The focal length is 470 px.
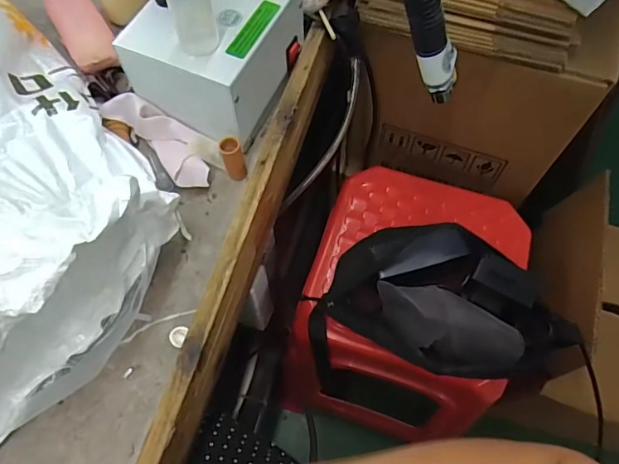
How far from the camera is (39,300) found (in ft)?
1.065

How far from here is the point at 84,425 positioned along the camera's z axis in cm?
39.7

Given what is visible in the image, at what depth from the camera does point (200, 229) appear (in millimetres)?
477

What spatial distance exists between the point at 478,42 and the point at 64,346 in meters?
0.544

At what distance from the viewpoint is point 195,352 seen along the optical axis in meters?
0.400

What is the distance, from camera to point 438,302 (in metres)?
0.556

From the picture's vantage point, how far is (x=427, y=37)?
0.398 metres

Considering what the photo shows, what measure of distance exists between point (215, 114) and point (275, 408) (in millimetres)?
666

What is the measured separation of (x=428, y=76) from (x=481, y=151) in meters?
0.325

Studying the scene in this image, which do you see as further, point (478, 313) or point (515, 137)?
point (515, 137)

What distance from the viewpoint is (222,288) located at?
1.394 ft

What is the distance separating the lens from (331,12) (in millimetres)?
572

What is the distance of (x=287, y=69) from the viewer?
1.760ft

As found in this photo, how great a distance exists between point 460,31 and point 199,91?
322mm

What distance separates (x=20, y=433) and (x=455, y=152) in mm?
650

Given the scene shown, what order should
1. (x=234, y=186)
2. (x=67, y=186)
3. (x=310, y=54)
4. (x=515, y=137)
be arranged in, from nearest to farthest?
1. (x=67, y=186)
2. (x=234, y=186)
3. (x=310, y=54)
4. (x=515, y=137)

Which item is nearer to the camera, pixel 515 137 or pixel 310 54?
pixel 310 54

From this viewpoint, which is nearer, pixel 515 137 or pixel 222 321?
pixel 222 321

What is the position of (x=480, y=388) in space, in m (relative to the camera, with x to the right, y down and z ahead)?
(0.218, 0.199, 0.598)

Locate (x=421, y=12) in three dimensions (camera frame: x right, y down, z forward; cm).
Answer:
(9.0, -17.7, 38.0)

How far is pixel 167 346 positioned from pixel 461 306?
13.13 inches

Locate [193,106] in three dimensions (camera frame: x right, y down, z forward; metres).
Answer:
(-0.117, -0.127, 0.481)

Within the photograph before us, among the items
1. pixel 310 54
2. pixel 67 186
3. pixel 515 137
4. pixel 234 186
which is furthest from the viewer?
pixel 515 137
